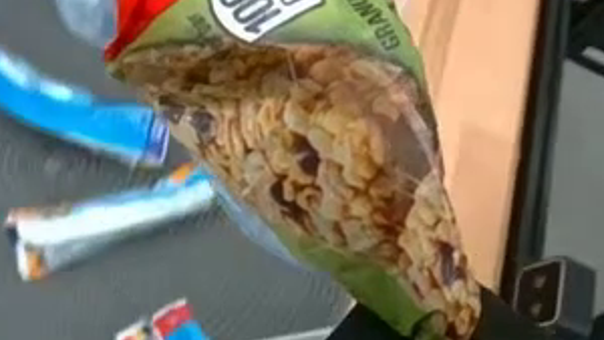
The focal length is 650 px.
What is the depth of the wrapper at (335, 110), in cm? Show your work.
Actual span ≈ 3.2 cm
Opposite edges: (190, 148), (424, 87)
Apparent span = √((424 - 190)² + (148 - 87)²) = 242 px
Distance from the camera = focal length × actual span / apparent span = 650 × 3.2 / 242 = 8.6 cm
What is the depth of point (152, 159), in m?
0.370
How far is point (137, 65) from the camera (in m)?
0.087
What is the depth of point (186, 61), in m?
0.087
